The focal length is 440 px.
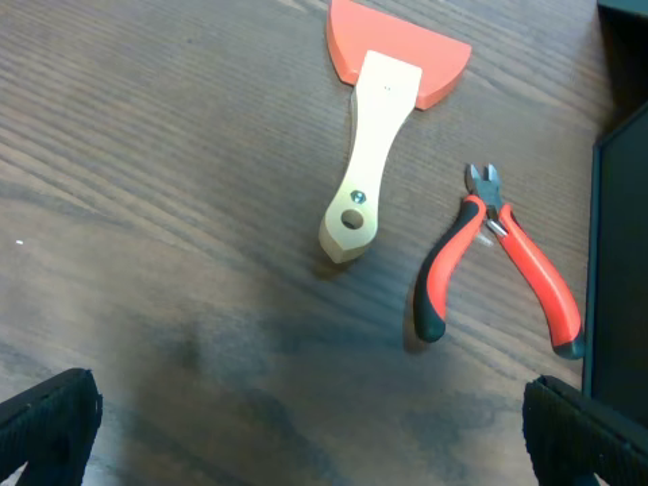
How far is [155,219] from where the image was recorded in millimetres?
197

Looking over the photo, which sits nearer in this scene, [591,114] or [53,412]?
[53,412]

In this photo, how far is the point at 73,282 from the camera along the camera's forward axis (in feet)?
0.582

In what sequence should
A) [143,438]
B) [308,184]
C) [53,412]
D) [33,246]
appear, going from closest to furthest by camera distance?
[53,412] < [143,438] < [33,246] < [308,184]

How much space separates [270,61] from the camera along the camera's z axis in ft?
0.831

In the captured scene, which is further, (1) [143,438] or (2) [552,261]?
(2) [552,261]

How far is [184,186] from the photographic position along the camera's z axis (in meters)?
0.207

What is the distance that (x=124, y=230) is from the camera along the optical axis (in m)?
0.192

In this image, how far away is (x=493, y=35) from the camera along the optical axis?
12.11 inches

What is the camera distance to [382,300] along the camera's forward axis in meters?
0.202

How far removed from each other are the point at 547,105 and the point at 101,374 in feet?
0.968

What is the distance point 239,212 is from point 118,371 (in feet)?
0.281

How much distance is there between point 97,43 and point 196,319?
165 millimetres

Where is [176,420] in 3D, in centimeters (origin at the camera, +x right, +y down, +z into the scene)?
(-5.6, 6.7, 16.4)

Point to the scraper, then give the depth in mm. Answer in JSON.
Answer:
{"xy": [367, 135], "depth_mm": 221}

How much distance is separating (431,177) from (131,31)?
0.186m

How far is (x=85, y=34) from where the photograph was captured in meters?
0.235

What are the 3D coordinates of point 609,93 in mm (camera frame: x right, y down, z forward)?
(198, -103, 305)

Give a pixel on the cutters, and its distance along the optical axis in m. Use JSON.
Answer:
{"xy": [527, 258], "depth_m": 0.221}
